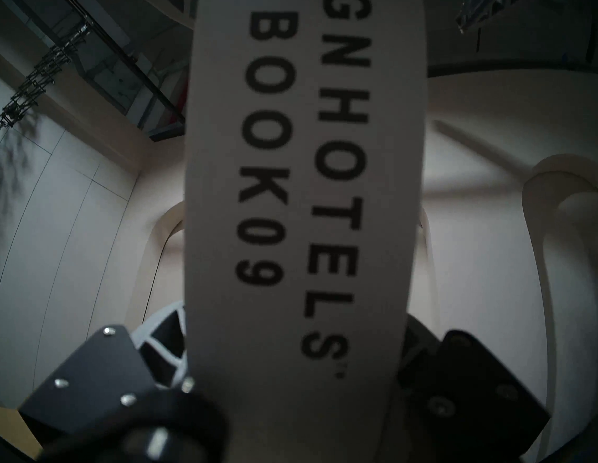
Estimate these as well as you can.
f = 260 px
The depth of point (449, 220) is 130.8 cm.
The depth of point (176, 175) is 221.9 cm.
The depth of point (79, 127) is 178.5 cm.
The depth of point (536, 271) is 106.1 cm.
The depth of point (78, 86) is 171.7 cm.
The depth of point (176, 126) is 249.8 cm.
